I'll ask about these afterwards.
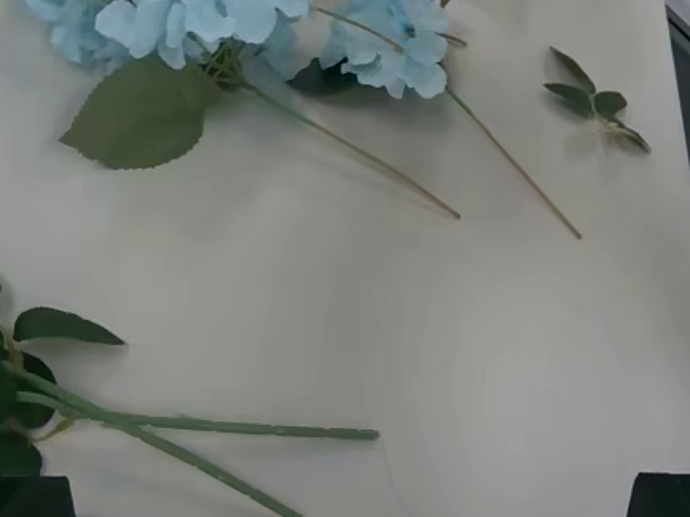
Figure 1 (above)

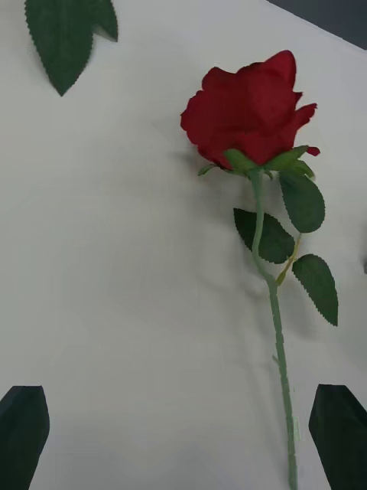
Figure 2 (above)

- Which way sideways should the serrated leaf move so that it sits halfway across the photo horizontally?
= left
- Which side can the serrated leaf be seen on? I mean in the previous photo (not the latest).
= left
